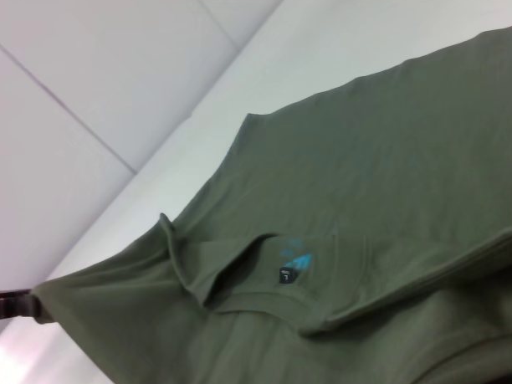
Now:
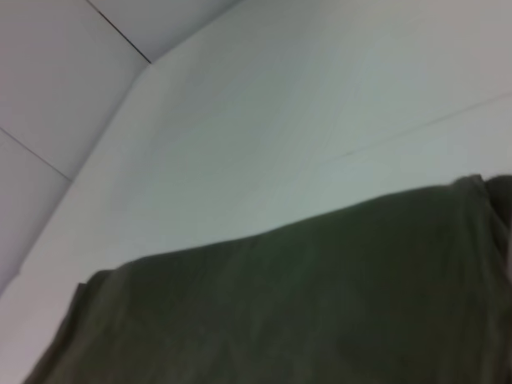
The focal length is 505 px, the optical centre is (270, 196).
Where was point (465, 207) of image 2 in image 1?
out of view
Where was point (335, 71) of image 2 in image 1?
out of view
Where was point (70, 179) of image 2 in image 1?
[240, 48]
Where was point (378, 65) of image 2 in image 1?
out of view
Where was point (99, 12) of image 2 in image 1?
out of view
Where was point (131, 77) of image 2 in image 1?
out of view
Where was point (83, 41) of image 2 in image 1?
out of view
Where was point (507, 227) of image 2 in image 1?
out of view
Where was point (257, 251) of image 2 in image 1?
[423, 74]
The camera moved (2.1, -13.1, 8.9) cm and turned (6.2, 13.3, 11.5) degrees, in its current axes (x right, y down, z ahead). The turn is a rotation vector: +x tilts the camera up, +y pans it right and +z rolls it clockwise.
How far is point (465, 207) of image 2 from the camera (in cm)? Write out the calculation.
Match in image 1: out of view, so can't triangulate
Depth ≈ 30.8 cm
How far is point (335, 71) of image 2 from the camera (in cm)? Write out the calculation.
Match in image 1: out of view, so can't triangulate
Depth ≈ 57.6 cm
